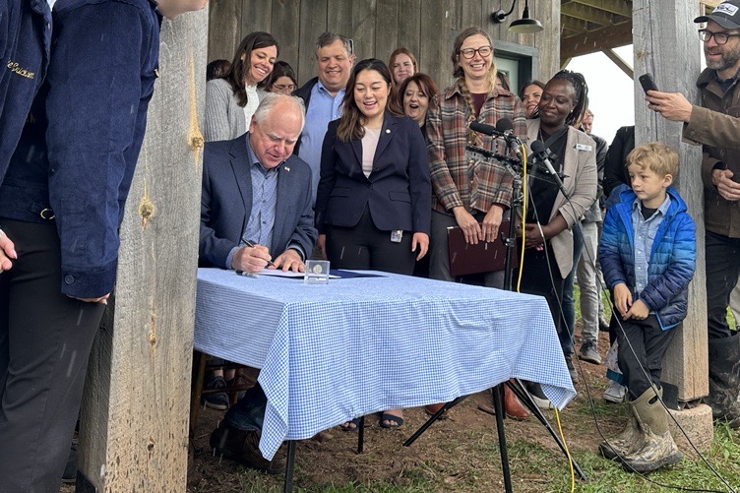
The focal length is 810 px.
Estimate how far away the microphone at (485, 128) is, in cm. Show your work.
Edge pixels: (468, 124), (502, 133)
True span across the view ~ 15.3 cm
Span in pixels = sqrt((502 - 468)**2 + (133 - 124)**2) = 35 px
Depth = focal length * true span / span in pixels = 810 * 15.3 / 35 = 354.1 cm
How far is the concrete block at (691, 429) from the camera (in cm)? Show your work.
Edge pixels: (696, 405), (706, 453)
True span across the view ~ 24.0 cm
Span in pixels = sqrt((706 - 696)**2 + (453 - 405)**2) = 49 px
Depth = focal length * true span / span in pixels = 810 * 24.0 / 49 = 396.7 cm
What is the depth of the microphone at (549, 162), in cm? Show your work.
Edge pixels: (530, 144), (563, 183)
True span across the view ~ 21.0 cm
Span in pixels = sqrt((563 - 530)**2 + (183 - 144)**2) = 51 px
Depth = focal length * true span / span in pixels = 810 * 21.0 / 51 = 333.5 cm
